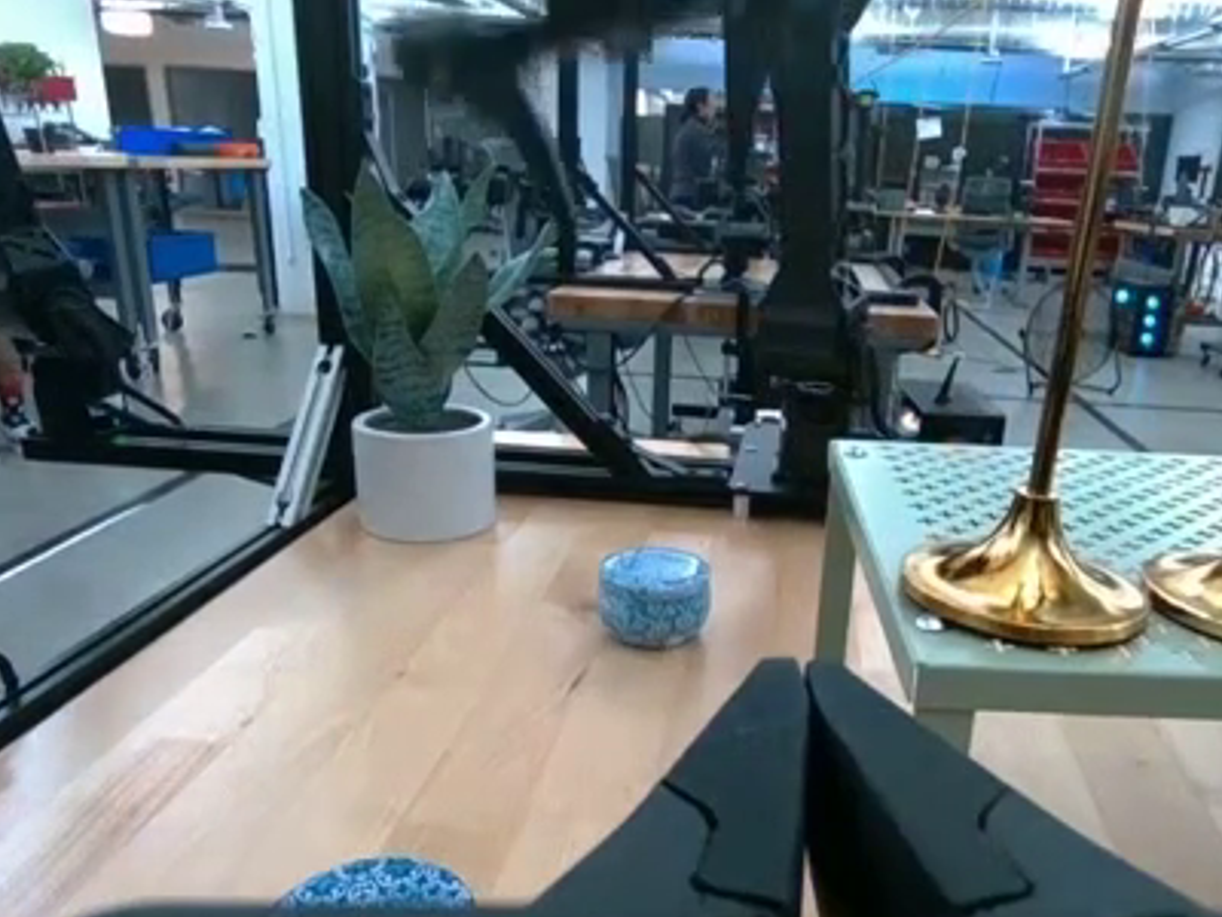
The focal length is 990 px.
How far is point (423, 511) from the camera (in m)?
0.664
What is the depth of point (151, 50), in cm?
426.5
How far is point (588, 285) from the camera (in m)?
2.093
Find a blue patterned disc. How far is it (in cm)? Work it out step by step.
Pixel: (377, 881)
Endpoints: (307, 881), (462, 881)
Size in the image = 462 − 307 = 155 px
True size ≈ 4.7 cm
Distance from the camera = focal length × true size / size in the image = 990 × 4.7 / 155 = 30.0 cm
